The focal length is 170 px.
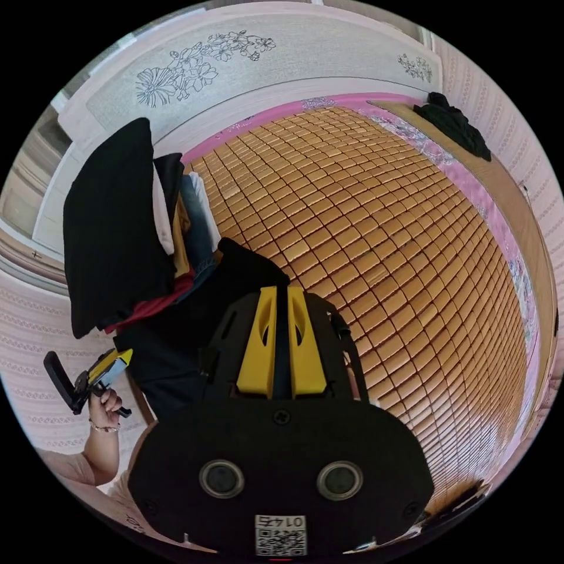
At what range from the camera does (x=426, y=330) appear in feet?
0.661

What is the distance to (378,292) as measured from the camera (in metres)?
0.230

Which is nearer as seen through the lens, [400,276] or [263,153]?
[400,276]

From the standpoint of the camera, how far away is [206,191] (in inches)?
13.70

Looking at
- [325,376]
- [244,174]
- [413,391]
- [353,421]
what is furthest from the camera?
[244,174]

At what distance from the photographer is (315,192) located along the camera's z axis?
289mm

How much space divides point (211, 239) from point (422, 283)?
37.2 centimetres

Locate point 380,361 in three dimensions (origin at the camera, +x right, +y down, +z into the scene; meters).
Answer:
(0.144, 0.108, 0.208)

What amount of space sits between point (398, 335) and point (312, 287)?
0.510ft

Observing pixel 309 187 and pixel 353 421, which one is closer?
pixel 353 421

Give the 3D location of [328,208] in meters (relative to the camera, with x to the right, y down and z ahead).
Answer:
(0.083, -0.146, 0.276)

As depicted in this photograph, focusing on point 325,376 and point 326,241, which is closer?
point 325,376

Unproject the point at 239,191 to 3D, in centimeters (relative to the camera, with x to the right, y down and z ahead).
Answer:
(-9.6, -21.3, 32.4)

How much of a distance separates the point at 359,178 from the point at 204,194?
0.349 metres

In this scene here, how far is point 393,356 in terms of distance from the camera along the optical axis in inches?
8.09

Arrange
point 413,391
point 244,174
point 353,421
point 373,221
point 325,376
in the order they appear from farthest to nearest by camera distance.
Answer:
point 244,174 > point 373,221 > point 413,391 > point 325,376 > point 353,421

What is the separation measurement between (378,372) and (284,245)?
0.253 metres

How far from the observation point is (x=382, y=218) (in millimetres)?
255

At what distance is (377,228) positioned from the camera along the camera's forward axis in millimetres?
252

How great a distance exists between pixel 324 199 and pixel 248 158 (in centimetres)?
25.1

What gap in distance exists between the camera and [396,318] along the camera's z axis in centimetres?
21.7

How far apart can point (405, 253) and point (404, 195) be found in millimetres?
142

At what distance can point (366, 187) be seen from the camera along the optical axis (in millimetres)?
274
